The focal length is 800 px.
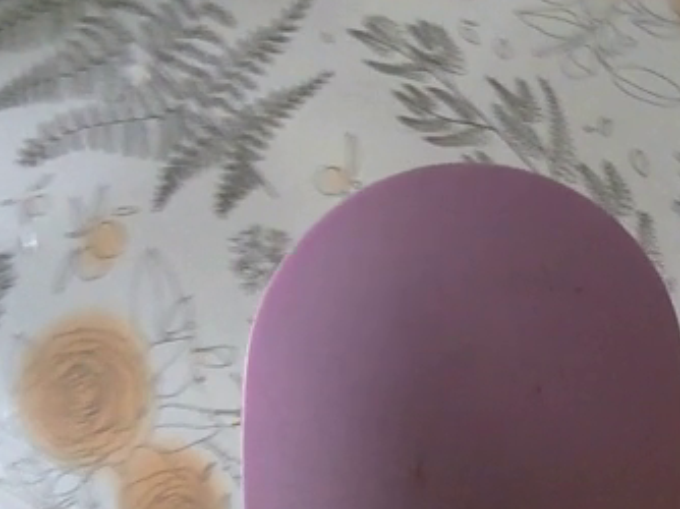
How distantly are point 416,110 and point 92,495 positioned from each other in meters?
0.14

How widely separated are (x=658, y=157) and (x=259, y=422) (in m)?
0.16

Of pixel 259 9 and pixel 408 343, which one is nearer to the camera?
pixel 408 343

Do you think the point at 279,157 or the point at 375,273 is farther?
the point at 279,157

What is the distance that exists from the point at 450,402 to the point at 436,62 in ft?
0.54

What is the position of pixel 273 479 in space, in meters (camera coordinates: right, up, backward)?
(-0.006, -0.019, -0.069)

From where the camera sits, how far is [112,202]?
23.6 centimetres

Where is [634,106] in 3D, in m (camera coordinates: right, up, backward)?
(0.076, 0.038, -0.200)

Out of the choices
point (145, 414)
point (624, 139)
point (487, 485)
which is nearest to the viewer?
point (487, 485)

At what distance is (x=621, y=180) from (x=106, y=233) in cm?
14.3

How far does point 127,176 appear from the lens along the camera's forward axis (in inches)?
9.31

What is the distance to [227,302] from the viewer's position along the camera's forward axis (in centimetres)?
22.2

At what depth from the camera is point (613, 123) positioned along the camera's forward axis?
0.20 meters

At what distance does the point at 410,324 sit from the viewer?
0.07 metres

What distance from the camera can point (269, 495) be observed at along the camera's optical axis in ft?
0.23

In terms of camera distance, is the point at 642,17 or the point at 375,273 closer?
the point at 375,273

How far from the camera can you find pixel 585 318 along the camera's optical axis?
6.6cm

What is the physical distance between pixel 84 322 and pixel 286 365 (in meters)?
0.18

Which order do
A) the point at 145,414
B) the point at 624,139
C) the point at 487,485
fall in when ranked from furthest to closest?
the point at 145,414
the point at 624,139
the point at 487,485

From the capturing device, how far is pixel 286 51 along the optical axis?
229mm

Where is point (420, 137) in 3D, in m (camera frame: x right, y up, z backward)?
(0.022, 0.031, -0.214)

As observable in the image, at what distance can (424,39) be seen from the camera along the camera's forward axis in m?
0.22

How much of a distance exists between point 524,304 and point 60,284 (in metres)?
0.20
